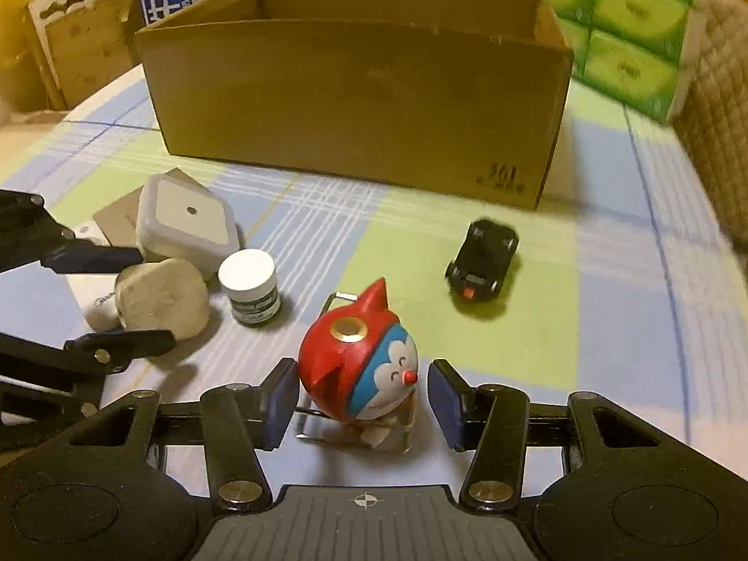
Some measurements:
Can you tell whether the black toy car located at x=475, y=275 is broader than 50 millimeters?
No
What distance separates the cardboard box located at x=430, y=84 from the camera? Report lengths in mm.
254
